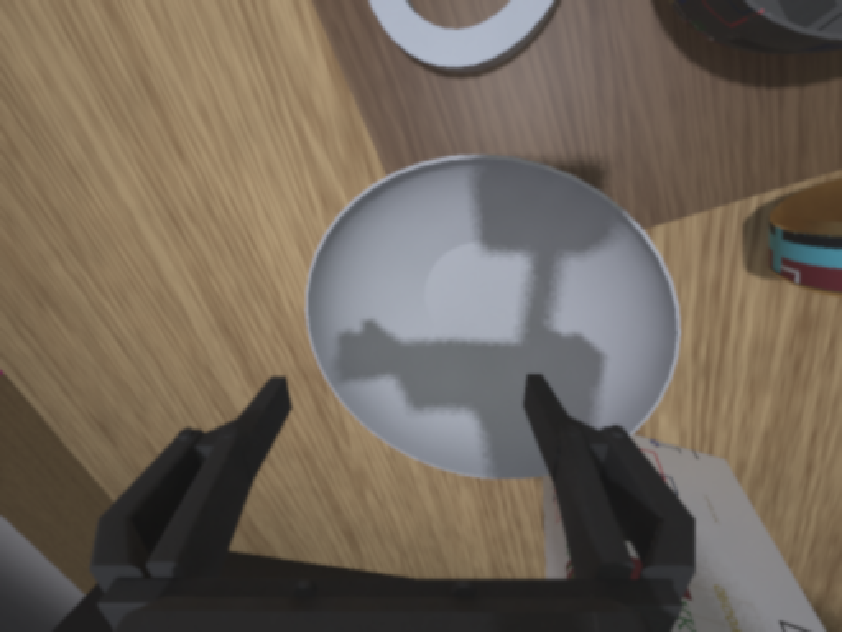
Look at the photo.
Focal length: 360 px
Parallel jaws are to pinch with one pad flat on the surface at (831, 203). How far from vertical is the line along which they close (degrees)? About 90°.
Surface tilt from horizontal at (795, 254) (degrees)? About 77°.
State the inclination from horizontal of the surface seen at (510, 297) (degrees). About 0°.
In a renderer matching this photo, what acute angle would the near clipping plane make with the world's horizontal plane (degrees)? About 31°.
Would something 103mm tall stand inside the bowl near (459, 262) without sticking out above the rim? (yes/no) No.
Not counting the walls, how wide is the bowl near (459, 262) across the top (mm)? About 210mm.
